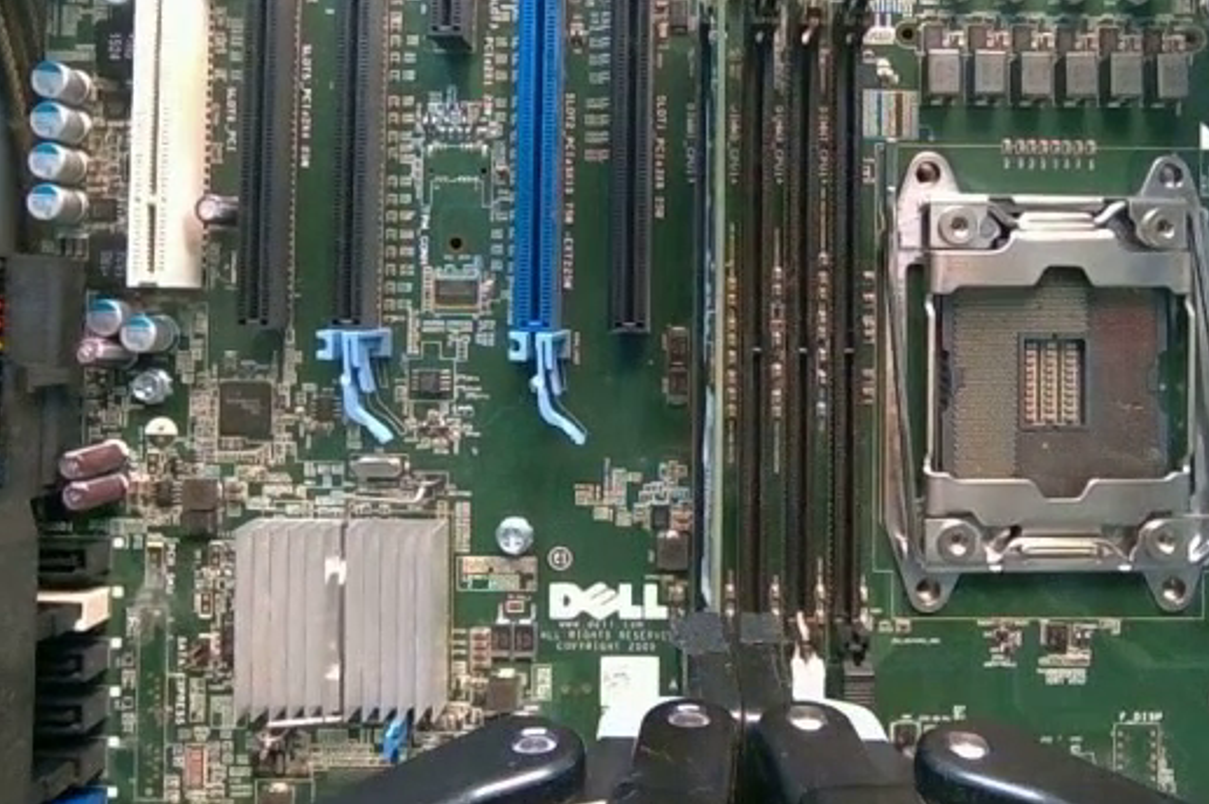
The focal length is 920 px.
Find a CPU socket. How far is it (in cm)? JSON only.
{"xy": [1053, 323], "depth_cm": 20.7}
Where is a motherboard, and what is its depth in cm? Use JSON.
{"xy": [819, 188], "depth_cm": 20.8}
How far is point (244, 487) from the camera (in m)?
0.207
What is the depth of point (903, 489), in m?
0.206
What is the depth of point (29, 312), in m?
0.189
